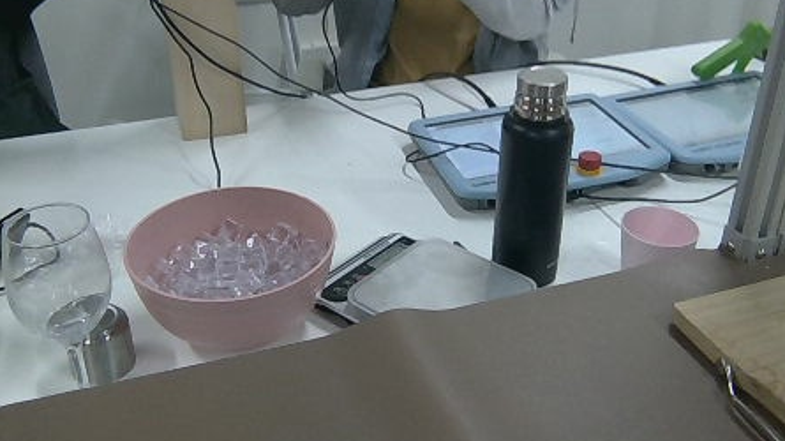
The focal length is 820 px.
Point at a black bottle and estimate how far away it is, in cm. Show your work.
Pixel: (537, 136)
Endpoints: (498, 172), (566, 178)
Span in the image = √((566 − 498)² + (178 − 172)²) = 68 px
Physical span ≈ 6.7 cm
Distance from the camera = focal length × physical span / span in the image = 820 × 6.7 / 68 = 80.8 cm
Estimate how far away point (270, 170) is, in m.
1.090
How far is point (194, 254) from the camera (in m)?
0.797
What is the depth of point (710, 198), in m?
1.019
